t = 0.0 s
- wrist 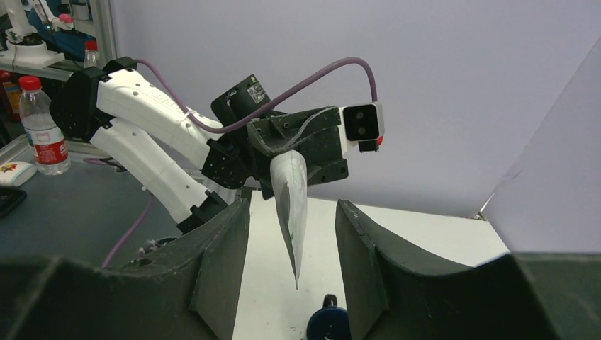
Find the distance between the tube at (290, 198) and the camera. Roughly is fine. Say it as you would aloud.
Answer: eighteen centimetres
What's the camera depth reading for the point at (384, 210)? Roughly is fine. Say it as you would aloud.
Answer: eighty-six centimetres
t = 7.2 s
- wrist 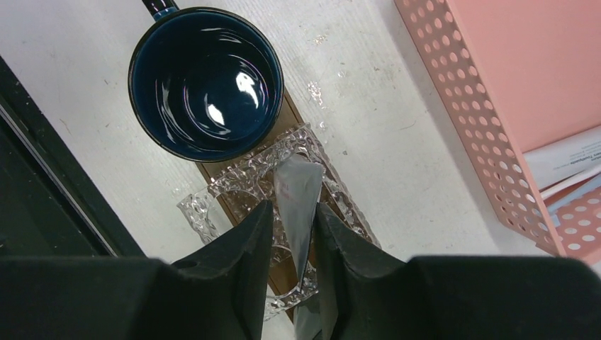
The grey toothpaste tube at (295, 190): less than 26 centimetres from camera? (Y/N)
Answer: Y
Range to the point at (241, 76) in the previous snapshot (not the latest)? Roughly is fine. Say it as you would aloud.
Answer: seventy centimetres
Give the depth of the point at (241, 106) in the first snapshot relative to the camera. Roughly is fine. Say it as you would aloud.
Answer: thirty-eight centimetres
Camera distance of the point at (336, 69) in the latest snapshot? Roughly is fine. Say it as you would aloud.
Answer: twenty-nine centimetres
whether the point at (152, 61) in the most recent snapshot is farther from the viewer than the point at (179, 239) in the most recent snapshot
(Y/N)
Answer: N
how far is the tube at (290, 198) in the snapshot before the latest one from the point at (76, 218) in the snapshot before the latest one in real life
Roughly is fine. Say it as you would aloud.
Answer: sixty-five centimetres
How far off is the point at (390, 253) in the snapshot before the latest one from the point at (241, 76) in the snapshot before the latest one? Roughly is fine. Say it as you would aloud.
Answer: sixty-eight centimetres
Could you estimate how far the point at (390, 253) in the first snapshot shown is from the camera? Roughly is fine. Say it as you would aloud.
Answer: eight centimetres
